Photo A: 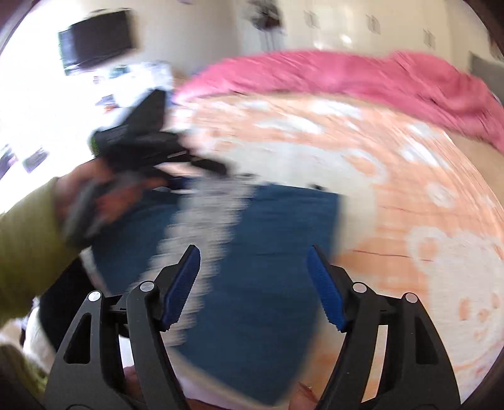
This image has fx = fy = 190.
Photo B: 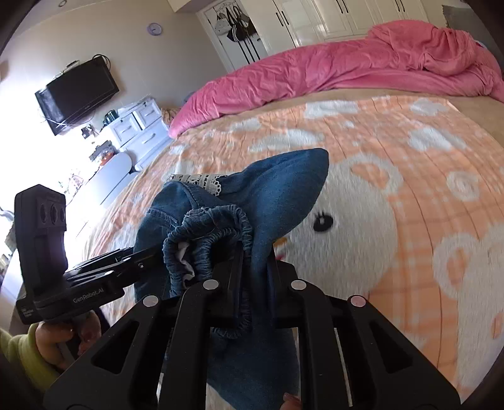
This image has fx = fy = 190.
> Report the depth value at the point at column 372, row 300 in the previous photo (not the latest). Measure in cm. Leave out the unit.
6.1
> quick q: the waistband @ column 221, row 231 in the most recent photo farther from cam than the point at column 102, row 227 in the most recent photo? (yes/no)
no
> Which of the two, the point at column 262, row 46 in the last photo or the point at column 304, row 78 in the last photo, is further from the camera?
point at column 262, row 46 in the last photo
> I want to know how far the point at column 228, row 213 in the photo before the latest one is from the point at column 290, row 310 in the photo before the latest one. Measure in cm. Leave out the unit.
12.7
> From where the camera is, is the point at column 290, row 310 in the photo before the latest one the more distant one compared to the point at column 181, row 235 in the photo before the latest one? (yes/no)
no
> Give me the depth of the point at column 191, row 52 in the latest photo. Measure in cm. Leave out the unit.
218.1
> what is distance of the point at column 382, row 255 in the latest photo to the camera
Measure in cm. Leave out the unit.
16.1
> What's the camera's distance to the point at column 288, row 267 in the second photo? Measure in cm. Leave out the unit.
9.5
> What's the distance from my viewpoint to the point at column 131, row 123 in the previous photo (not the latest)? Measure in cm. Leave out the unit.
16.7
